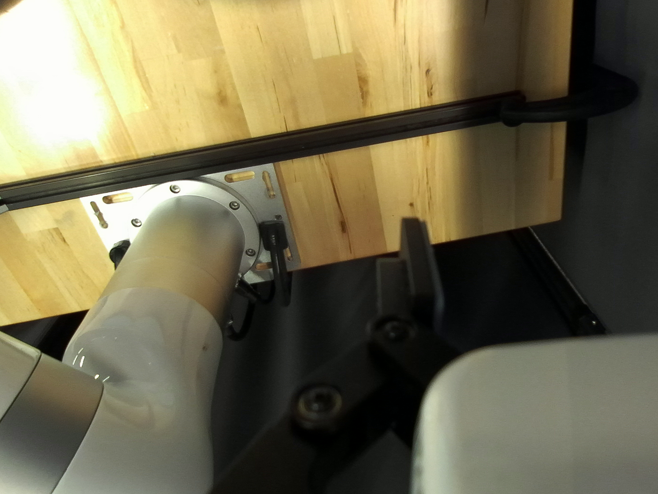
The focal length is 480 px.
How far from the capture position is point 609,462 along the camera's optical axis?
59mm

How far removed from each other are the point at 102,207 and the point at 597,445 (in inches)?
19.60

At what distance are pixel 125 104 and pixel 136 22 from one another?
0.070m

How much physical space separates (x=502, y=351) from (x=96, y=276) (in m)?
0.532

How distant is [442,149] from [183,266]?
25.7 centimetres

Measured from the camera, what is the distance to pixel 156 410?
0.273 metres

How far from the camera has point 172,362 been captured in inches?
12.08

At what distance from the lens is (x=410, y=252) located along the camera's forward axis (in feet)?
0.403

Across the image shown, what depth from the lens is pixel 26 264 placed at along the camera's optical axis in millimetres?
523

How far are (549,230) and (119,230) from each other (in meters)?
0.575

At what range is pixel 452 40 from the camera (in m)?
0.409

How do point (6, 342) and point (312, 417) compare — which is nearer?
point (312, 417)

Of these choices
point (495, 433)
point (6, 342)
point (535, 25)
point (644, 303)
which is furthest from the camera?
point (644, 303)

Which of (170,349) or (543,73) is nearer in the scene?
(170,349)

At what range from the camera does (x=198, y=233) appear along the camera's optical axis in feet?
1.343

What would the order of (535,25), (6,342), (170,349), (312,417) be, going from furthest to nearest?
(535,25) → (170,349) → (6,342) → (312,417)

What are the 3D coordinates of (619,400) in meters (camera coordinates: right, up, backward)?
(0.041, -0.022, -0.066)

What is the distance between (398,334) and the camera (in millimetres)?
102

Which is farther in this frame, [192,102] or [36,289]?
[36,289]

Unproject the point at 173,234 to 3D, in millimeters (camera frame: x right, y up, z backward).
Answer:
(-124, 10, -401)

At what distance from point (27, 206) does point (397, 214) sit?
353mm

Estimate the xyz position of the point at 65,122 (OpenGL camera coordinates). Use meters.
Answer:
(-0.232, 0.109, -0.445)

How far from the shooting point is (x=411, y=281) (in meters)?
0.114
